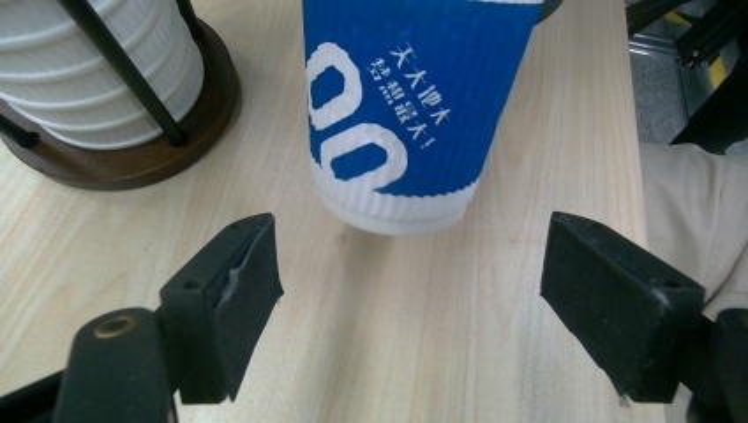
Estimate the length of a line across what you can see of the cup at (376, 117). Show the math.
True size ≈ 4.9 cm
Endpoints: (309, 117), (498, 117)
Size in the image = 498 - 309 = 189 px
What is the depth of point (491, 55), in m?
0.083
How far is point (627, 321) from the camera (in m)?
0.068
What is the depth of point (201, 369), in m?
0.068
